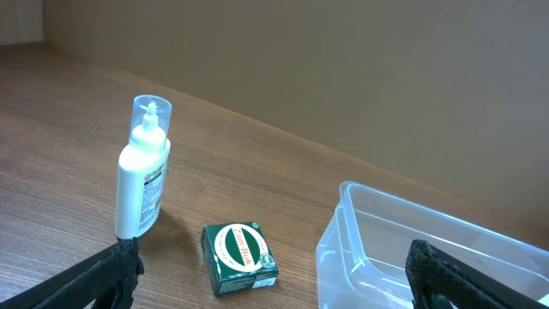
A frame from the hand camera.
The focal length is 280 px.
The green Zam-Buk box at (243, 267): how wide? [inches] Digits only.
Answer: 2.5
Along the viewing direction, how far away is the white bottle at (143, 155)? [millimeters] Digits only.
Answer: 229
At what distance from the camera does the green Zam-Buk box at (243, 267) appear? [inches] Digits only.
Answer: 10.2
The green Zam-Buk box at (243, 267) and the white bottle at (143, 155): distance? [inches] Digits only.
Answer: 5.3
